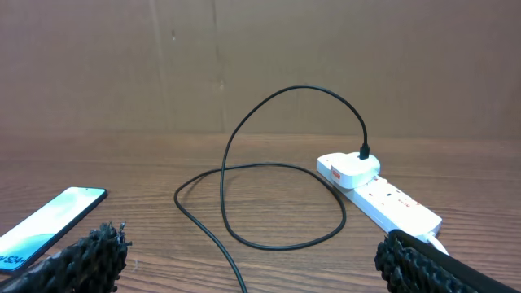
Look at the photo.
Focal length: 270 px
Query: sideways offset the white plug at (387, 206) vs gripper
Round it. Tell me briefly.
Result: About 17 cm right.
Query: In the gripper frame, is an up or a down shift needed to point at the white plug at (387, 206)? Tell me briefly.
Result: Go down.
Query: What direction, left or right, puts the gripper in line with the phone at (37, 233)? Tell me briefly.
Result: From what I can see, left.
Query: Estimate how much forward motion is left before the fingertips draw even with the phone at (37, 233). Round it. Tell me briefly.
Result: It's 20 cm.
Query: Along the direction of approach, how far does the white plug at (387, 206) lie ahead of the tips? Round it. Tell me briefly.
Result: That'd be 21 cm.
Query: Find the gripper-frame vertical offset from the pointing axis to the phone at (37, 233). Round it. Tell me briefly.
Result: Go 18 cm down.
